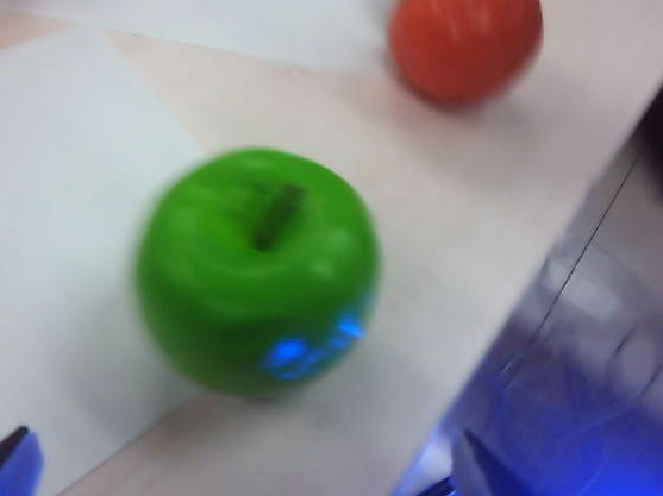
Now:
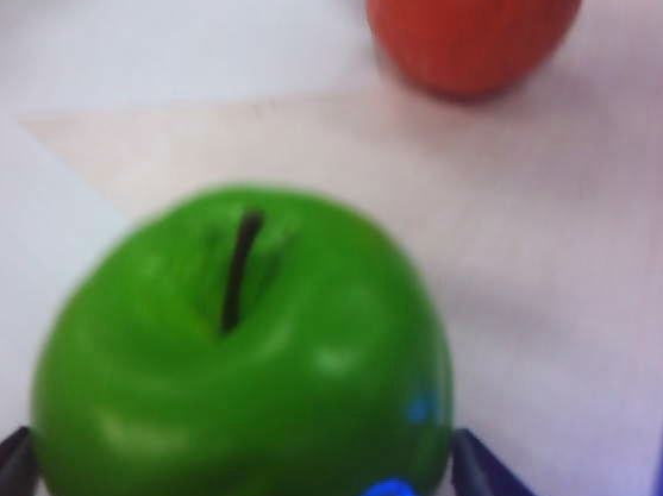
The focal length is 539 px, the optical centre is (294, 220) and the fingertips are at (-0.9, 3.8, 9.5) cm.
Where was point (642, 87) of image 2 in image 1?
[565, 125]
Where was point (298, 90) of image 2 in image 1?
[321, 69]
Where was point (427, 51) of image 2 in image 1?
[422, 66]
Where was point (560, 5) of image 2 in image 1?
[517, 57]
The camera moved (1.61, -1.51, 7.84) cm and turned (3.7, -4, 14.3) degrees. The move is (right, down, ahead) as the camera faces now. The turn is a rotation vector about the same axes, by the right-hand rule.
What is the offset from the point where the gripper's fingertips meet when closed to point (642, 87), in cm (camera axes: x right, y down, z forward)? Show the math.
Match in image 1: (565, 125)
Lens distortion: small
With the camera's turn undone = (565, 125) rotated by (-3.7, 4, -14.3) degrees = (581, 87)
Shift in x = 581 − 642 = -61 px
Pixels from centre = 581 − 294 = 287 px
Depth = (focal length × move right − pixels from centre × move ahead) / shift = (539 × 1.61 − 287 × 7.84) / (-61) = (867.79 − 2250.08) / (-61) = -1382.29 / (-61) = 22.7 cm
Right of the camera = (x − centre x) × depth / focal length = (642 − 294) × 22.7 / 539 = 14.7 cm
Down from the camera = (y − centre y) × depth / focal length = (87 − 220) × 22.7 / 539 = -5.6 cm
Offset = (right, down, depth) − fingertips = (14.7, -5.6, 22.7) − (-0.9, 3.8, 9.5) = (15.6, -9.4, 13.2) cm
If I closed now, would that point be between the fingertips? no
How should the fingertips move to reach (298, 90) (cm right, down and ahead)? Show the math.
Match in image 1: (321, 69)
Lens distortion: small
With the camera's turn undone = (321, 69) rotated by (-3.7, 4, -14.3) degrees = (324, 99)
Shift in x = 324 − 298 = 26 px
Pixels from centre = 324 − 294 = 30 px
Depth = (focal length × move right − pixels from centre × move ahead) / shift = (539 × 1.61 − 30 × 7.84) / 26 = (867.79 − 235.2) / 26 = 632.59 / 26 = 24.3 cm
Right of the camera = (x − centre x) × depth / focal length = (298 − 294) × 24.3 / 539 = 0.2 cm
Down from the camera = (y − centre y) × depth / focal length = (90 − 220) × 24.3 / 539 = -5.9 cm
Offset = (right, down, depth) − fingertips = (0.2, -5.9, 24.3) − (-0.9, 3.8, 9.5) = (1.1, -9.7, 14.8) cm
If I closed now, would that point be between the fingertips? no
